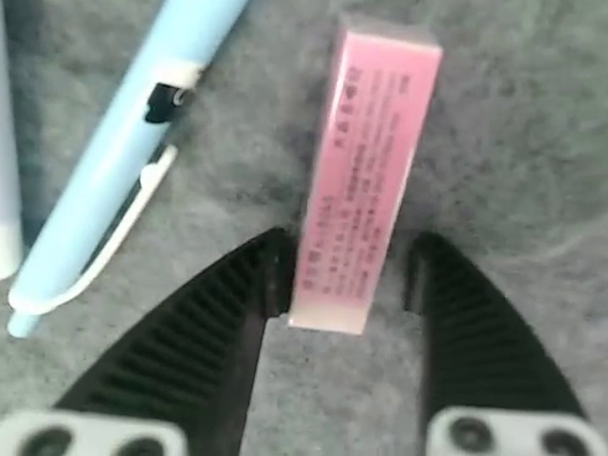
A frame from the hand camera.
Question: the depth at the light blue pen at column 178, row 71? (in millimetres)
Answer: The depth is 94 mm.

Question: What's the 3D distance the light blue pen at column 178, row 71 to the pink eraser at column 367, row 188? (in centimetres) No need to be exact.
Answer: Approximately 4 cm.

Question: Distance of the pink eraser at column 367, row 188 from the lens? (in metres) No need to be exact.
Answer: Estimated at 0.10 m.

